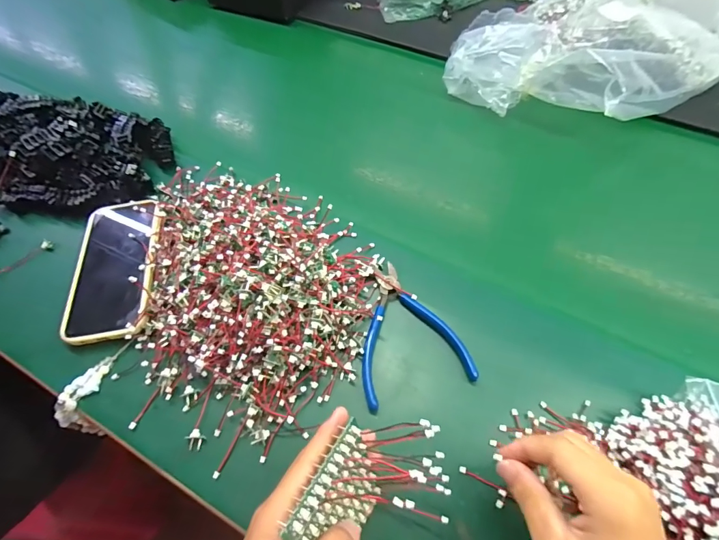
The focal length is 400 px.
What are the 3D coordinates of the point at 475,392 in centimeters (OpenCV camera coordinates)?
(10.6, 11.1, 36.7)

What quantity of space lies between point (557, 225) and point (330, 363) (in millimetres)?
771

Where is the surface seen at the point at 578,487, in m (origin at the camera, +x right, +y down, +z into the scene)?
(0.126, 0.124, 0.231)

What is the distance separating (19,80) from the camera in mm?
777

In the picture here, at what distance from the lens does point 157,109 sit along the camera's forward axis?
1141mm

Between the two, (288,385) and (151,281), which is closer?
(288,385)

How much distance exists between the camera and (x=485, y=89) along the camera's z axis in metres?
0.593

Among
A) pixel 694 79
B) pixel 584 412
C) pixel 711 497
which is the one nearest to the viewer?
pixel 711 497

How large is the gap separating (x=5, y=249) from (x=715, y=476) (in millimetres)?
693

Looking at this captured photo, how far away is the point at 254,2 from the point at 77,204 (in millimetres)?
510

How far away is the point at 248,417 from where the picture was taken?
351 mm

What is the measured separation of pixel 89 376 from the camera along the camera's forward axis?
1.230ft

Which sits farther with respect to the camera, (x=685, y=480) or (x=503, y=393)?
(x=503, y=393)

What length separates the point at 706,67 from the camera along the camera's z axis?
22.72 inches

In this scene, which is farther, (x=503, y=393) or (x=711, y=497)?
(x=503, y=393)

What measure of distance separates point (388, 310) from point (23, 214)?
1.507 ft

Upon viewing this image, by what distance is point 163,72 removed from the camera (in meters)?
1.104

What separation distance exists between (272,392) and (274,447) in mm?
45

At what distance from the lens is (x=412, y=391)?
1.204ft

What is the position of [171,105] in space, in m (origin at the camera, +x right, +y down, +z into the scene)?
(-0.554, -0.484, 1.190)

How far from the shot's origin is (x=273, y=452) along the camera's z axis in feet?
1.121

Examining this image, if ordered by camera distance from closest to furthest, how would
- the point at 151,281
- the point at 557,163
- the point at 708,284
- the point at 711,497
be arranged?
the point at 711,497 < the point at 151,281 < the point at 708,284 < the point at 557,163

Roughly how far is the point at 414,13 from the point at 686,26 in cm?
42.5
